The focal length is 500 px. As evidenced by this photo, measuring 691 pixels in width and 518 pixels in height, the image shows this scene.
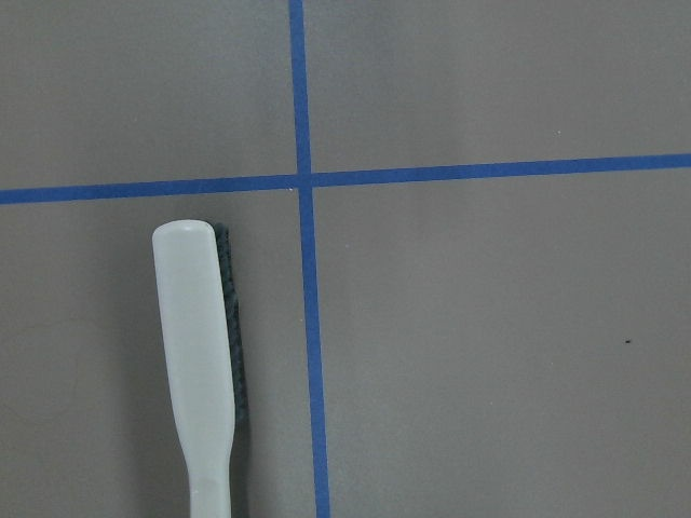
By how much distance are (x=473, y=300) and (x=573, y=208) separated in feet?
0.33

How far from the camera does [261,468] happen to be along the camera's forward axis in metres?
0.36

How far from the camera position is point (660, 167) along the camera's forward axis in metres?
0.37

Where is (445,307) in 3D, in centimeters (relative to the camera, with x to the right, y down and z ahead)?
(7.2, 3.6, 36.4)

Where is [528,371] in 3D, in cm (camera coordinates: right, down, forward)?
(13.3, 8.4, 36.7)

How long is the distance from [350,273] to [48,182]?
0.22 metres

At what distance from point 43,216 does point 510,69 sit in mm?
350

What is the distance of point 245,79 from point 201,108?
38 mm

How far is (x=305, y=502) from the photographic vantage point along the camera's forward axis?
0.36m

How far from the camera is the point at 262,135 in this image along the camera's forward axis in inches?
14.08

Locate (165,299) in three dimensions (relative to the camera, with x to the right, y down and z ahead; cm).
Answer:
(-11.0, 2.6, 30.4)

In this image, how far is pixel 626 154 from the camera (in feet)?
1.21

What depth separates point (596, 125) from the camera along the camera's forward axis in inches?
14.44

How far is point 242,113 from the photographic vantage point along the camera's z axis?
0.36 metres

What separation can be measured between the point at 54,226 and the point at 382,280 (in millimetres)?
236

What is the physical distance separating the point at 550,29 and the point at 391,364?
0.27 m

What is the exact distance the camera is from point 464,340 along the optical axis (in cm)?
36.5

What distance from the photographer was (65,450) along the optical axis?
355 millimetres
